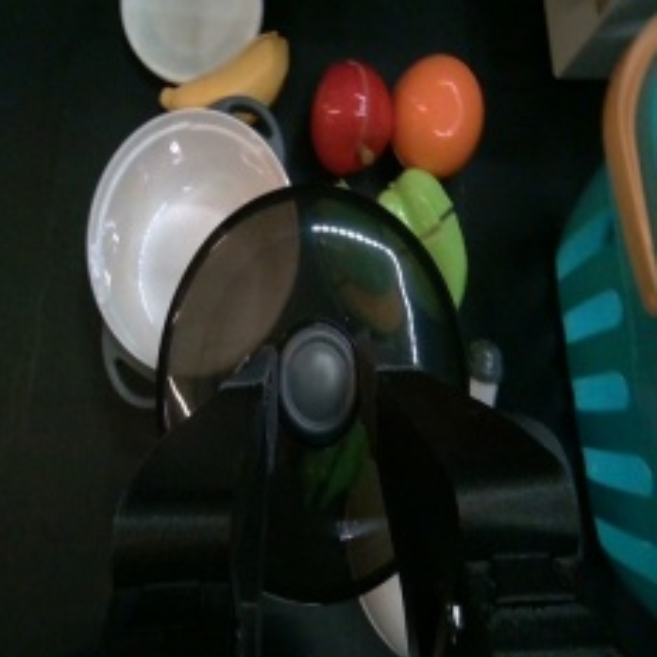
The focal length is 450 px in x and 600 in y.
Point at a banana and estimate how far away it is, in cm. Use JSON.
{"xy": [261, 69], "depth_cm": 28.8}
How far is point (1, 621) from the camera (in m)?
0.244
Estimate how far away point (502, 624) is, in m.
0.065
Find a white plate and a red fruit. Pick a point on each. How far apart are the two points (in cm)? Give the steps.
White plate: at (185, 12), depth: about 31.2 cm
Red fruit: at (352, 120), depth: about 26.5 cm
Gap in the image plane: about 13.3 cm
Depth gap = 31.2 - 26.5 = 4.7 cm
Total distance = sqrt(gap in the image plane^2 + depth gap^2) = sqrt(13.3^2 + 4.7^2) = 14.1 cm
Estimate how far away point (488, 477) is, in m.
0.073
